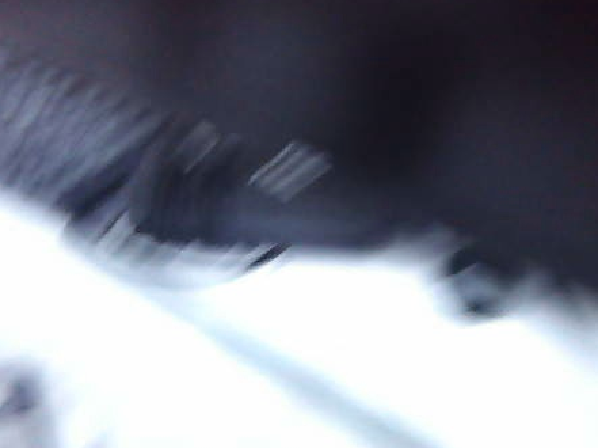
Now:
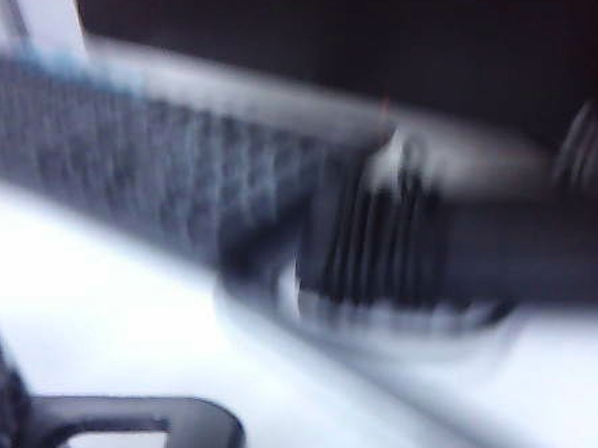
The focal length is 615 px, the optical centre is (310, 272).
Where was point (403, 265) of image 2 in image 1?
[205, 218]
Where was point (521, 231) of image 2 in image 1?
[286, 197]
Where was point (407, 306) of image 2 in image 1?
[209, 246]
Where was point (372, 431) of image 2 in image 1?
[176, 331]
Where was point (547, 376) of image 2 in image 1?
[293, 295]
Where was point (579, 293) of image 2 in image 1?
[320, 241]
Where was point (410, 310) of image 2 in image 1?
[211, 249]
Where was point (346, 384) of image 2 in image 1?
[161, 301]
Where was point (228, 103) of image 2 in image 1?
hidden
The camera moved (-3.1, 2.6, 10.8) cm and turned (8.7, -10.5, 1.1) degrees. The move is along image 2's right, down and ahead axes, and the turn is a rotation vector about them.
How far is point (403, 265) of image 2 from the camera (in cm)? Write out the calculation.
Match in image 1: (205, 218)
Lens distortion: small
With the camera's turn undone = (205, 218) rotated by (-8.7, 10.5, -1.1) degrees = (319, 313)
Shift in x = 319 - 403 = -84 px
Pixels from centre = 319 - 310 = 9 px
Depth = (focal length * move right - pixels from centre * move ahead) / shift = (615 * (-3.1) - 9 * 10.8) / (-84) = (-1906.5 - 97.2) / (-84) = -2003.7 / (-84) = 23.9 cm
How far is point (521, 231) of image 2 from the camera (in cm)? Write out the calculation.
Match in image 1: (286, 197)
Lens distortion: small
With the camera's turn undone = (286, 197) rotated by (-8.7, 10.5, -1.1) degrees = (399, 290)
Shift in x = 399 - 521 = -122 px
Pixels from centre = 399 - 310 = 89 px
Depth = (focal length * move right - pixels from centre * move ahead) / shift = (615 * (-3.1) - 89 * 10.8) / (-122) = (-1906.5 - 961.2) / (-122) = -2867.7 / (-122) = 23.5 cm
